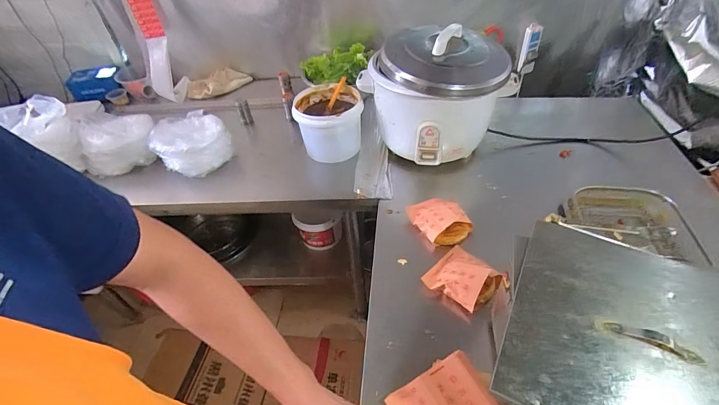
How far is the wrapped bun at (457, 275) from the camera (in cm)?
71.0
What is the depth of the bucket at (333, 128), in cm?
96.8
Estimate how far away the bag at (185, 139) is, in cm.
96.8
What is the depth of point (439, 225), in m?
0.79
